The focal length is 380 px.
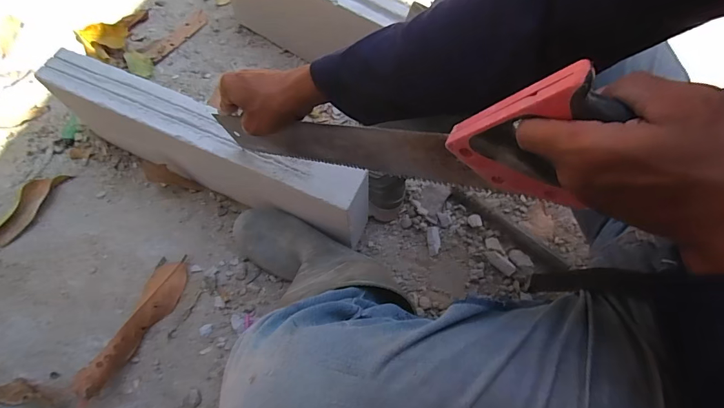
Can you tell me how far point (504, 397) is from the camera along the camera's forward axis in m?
0.235

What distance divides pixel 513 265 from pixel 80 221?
2.621ft

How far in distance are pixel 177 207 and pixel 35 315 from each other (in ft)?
0.927

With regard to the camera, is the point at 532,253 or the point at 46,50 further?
the point at 46,50

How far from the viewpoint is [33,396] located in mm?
575

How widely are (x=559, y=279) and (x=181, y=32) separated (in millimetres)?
1021

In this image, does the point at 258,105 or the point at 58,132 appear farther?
the point at 58,132

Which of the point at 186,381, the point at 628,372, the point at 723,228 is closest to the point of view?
the point at 723,228

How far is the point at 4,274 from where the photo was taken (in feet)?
2.212

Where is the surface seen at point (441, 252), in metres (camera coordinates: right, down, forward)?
(0.148, 0.089, 0.709)

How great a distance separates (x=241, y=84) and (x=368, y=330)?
0.299 meters

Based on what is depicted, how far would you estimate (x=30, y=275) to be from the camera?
26.64 inches

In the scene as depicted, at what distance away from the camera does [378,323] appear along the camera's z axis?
0.265 metres

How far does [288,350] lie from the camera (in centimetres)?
22.1

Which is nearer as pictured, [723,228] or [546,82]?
[723,228]

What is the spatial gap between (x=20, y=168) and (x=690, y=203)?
1.049 m

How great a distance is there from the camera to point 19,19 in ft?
3.284

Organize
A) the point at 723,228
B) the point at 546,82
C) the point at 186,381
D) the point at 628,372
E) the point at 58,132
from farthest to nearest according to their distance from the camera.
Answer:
the point at 58,132 > the point at 186,381 > the point at 628,372 > the point at 546,82 > the point at 723,228

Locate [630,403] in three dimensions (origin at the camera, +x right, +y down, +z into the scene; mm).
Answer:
(187, 139, 267)

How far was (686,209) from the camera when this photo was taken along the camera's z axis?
0.197 metres

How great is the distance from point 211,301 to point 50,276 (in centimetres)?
30.0

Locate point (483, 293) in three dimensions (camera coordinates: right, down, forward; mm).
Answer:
(210, 154, 660)

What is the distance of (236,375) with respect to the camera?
0.750 ft
